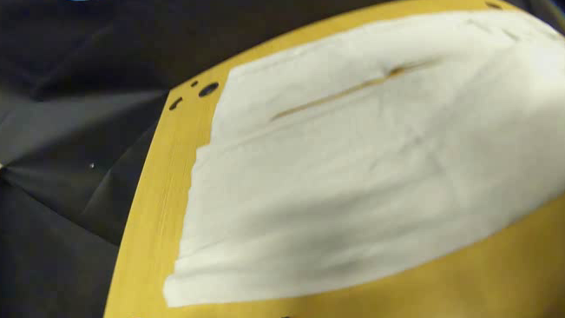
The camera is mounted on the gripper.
When you look at this picture and think about how far things are from the camera, which would you say is nearer, pixel (x=160, y=190) or pixel (x=304, y=12)? Answer in JSON.

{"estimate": "pixel (x=160, y=190)"}

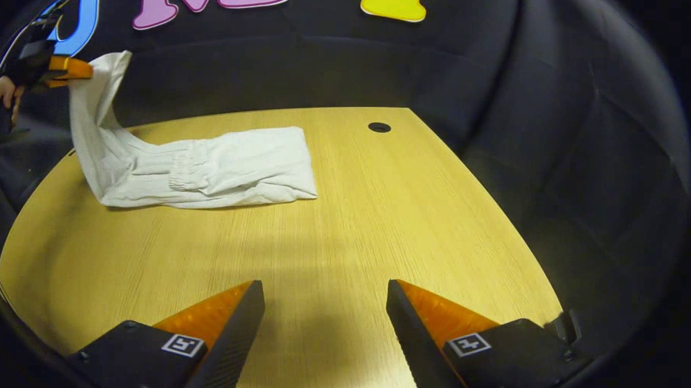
When you look at this picture and think about how far things are from the camera, which would you say is nearer, the white trousers at (x=201, y=163) or the table at (x=332, y=243)? Answer in JSON.

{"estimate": "table"}

